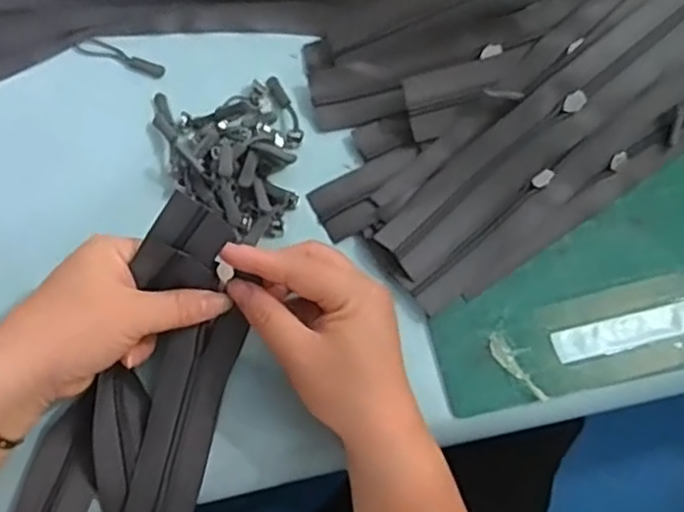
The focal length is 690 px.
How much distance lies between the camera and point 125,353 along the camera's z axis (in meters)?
0.358

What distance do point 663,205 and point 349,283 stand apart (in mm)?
228

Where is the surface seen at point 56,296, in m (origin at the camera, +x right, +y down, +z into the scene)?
(-0.147, 0.021, 0.342)

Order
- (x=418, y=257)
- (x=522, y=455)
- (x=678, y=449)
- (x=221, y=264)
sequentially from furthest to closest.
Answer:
1. (x=678, y=449)
2. (x=522, y=455)
3. (x=418, y=257)
4. (x=221, y=264)

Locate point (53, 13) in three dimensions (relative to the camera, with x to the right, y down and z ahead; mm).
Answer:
(-197, -165, 466)

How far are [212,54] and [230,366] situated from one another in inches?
8.64

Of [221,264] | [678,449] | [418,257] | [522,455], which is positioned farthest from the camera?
[678,449]

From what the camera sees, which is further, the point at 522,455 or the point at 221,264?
the point at 522,455

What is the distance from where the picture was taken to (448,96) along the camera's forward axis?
0.454 meters

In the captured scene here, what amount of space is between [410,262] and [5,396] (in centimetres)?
24.2

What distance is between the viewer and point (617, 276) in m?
0.450

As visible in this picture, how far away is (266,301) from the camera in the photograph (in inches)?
14.56

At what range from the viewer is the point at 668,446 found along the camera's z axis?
4.019ft

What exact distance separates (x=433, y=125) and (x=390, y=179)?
0.044m

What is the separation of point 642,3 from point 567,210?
0.127m

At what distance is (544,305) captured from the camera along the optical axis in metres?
0.438

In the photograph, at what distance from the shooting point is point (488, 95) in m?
0.445

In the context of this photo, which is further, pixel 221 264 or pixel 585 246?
pixel 585 246

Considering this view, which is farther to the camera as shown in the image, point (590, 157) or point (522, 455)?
point (522, 455)

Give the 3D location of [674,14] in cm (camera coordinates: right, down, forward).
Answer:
(19.4, -14.1, 44.6)

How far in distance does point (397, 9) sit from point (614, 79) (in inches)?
5.45

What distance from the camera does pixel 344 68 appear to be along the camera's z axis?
469mm

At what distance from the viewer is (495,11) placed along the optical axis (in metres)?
0.447
